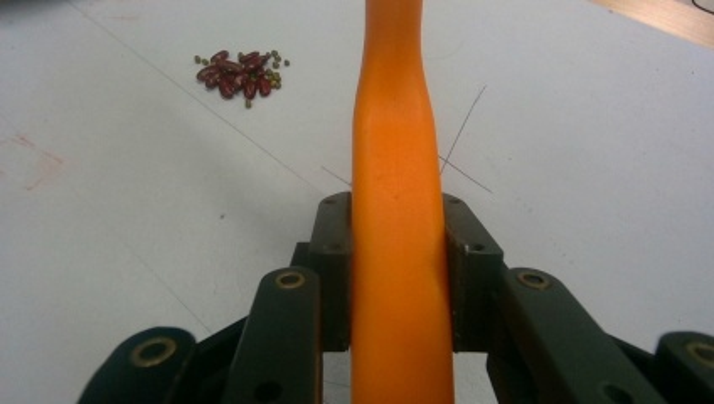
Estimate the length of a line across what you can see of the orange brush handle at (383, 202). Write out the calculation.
True size ≈ 2.2 cm
Edges: (351, 203), (442, 201)
Apparent size = sqrt((442 - 351)^2 + (203 - 201)^2) = 91 px
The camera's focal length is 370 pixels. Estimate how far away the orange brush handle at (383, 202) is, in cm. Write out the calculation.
Depth = focal length * true size / apparent size = 370 * 2.2 / 91 = 8.9 cm
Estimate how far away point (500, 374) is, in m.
0.071
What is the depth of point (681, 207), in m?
0.217
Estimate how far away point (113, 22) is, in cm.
28.2
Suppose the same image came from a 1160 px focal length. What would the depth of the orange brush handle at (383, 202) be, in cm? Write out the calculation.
Depth = focal length * true size / apparent size = 1160 * 2.2 / 91 = 28.0 cm
